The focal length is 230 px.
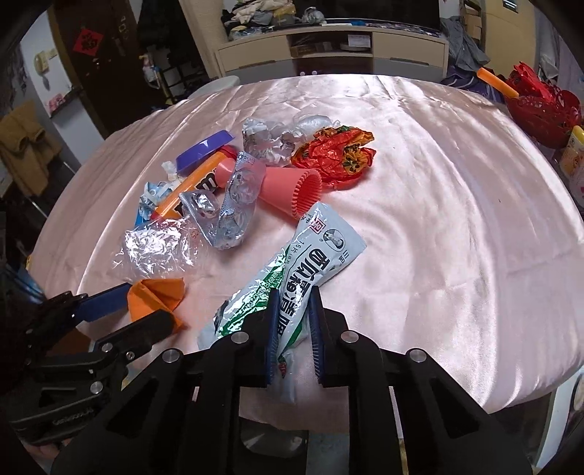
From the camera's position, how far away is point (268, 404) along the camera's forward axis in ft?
0.330

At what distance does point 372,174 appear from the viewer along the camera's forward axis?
0.596 ft

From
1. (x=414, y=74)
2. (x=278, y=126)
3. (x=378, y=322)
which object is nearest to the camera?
(x=378, y=322)

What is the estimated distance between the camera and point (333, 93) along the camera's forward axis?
0.985 ft

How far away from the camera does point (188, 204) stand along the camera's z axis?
141 millimetres

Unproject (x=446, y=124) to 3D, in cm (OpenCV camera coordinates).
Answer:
(20.7, -15.5, 21.6)

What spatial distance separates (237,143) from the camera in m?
0.249

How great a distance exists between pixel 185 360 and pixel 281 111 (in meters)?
0.312

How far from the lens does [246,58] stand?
1079mm

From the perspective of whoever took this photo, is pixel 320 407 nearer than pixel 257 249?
Yes

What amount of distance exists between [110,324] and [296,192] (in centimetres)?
19.5

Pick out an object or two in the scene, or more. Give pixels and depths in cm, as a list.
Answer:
- red-orange crumpled wrapper [333, 153]: 16.3 cm
- pink ribbed cup [292, 191]: 14.3 cm

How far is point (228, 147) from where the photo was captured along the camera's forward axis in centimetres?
19.8

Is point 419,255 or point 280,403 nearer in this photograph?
point 280,403

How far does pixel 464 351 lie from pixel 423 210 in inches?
4.22

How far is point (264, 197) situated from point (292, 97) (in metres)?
0.247

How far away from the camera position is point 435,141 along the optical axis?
7.74 inches

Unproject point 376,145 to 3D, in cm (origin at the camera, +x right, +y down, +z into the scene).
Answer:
(8.8, -9.7, 20.5)
